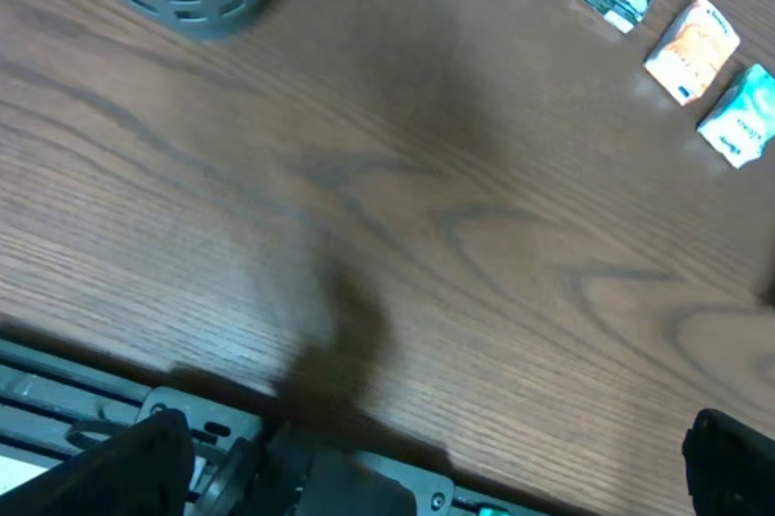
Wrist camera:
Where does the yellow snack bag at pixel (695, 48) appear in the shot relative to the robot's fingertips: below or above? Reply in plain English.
The yellow snack bag at pixel (695, 48) appears above the robot's fingertips in the shot.
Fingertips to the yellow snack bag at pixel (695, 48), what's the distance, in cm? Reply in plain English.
Straight-line range from the fingertips to the yellow snack bag: 44.7 cm.
